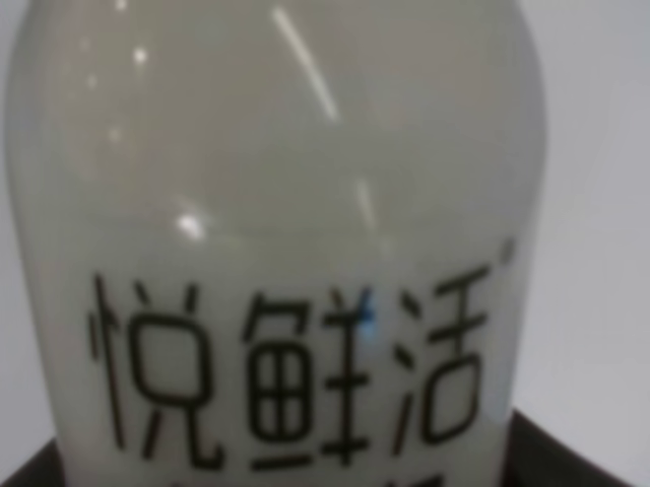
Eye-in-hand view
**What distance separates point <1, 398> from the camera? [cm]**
about 31.6 cm

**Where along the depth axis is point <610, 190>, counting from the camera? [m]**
about 0.346 m

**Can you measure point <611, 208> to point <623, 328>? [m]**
about 0.066 m

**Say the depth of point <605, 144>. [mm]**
about 340 mm

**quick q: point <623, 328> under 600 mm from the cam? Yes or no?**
yes

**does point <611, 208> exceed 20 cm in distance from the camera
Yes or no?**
yes

